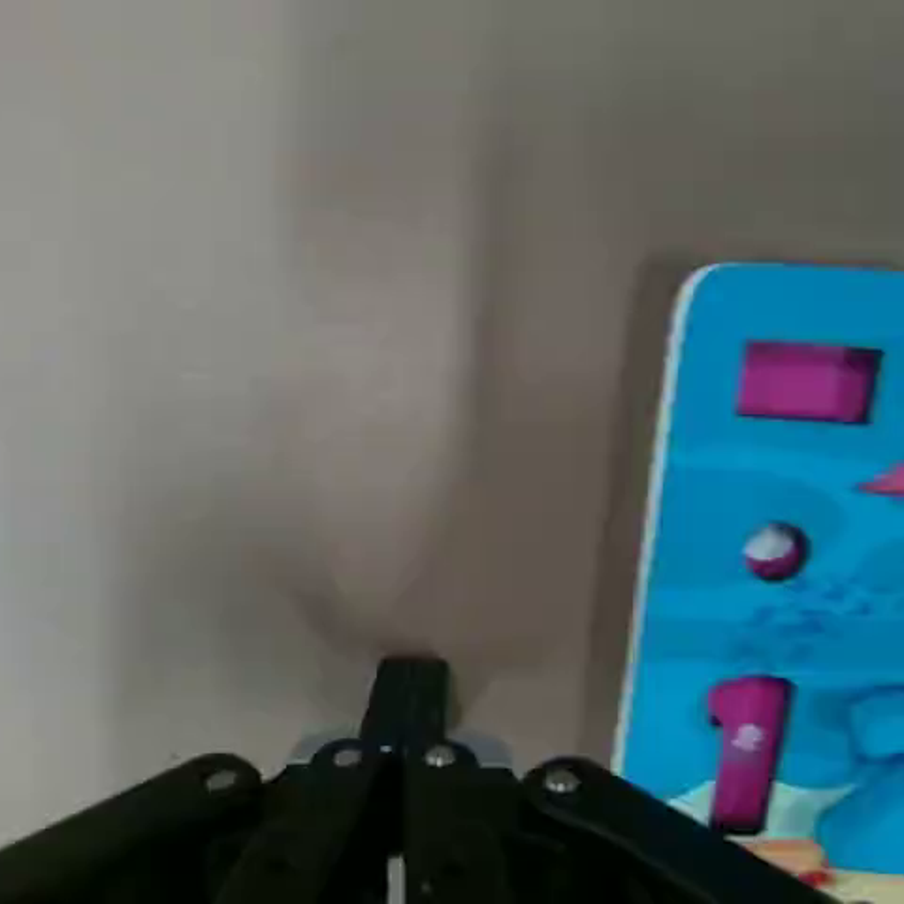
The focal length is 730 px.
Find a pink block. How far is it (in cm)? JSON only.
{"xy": [797, 381], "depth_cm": 13.0}
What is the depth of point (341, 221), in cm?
13.3
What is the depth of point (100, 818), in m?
0.095
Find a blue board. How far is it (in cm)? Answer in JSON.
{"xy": [848, 575], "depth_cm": 13.5}
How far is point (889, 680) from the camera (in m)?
0.140
